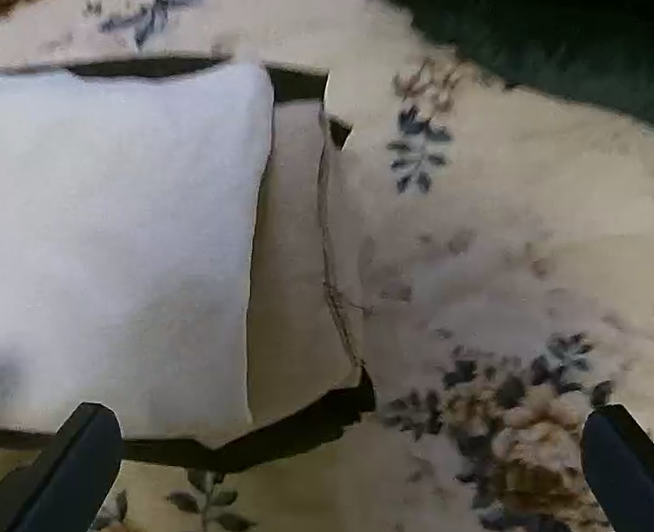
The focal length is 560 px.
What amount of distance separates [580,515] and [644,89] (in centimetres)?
35.7

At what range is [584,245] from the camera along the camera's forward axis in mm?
389

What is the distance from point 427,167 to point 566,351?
6.91 inches

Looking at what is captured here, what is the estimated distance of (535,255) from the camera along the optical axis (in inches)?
15.20

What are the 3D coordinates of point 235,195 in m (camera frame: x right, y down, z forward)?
(-0.036, -0.027, 0.212)

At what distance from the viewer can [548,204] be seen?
40.7 cm

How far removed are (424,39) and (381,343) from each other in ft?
0.961

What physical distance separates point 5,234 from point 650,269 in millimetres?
429

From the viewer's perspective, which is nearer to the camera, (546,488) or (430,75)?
(546,488)

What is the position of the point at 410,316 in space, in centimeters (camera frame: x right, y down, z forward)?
(5.6, 3.4, 36.6)

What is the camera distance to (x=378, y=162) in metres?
0.417

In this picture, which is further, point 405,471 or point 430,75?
point 430,75

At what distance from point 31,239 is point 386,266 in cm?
24.4

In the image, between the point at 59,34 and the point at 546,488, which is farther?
the point at 59,34

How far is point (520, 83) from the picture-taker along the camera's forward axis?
0.457m

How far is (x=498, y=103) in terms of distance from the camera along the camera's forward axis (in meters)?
0.453

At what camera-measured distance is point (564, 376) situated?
348 mm

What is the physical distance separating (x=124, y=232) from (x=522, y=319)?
27.5 cm

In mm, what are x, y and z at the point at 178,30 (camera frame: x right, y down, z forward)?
(-139, -214, 459)

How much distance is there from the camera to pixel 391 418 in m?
0.334

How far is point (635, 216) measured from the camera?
0.400 m
